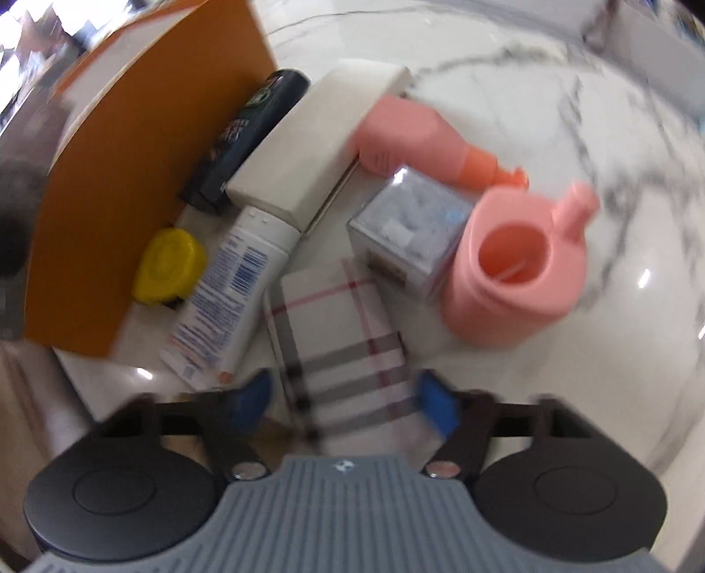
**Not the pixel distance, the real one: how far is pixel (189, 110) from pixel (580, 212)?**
My estimate is 22.8 cm.

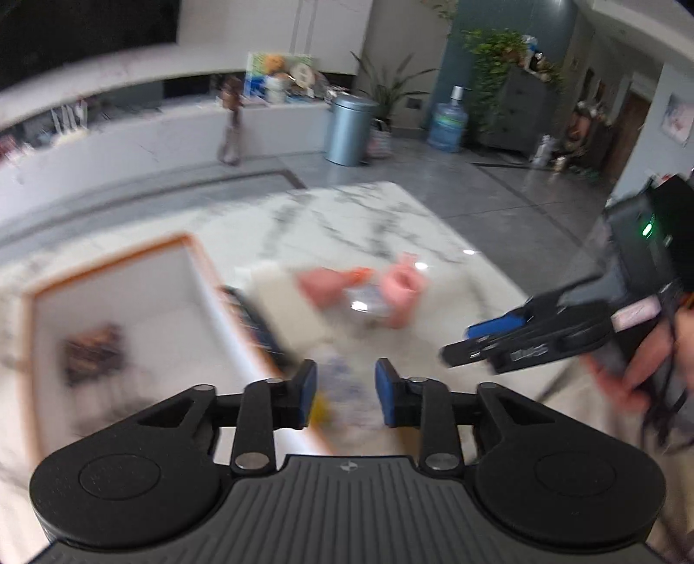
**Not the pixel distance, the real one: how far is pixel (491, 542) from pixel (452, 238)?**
My estimate is 61.8 cm.

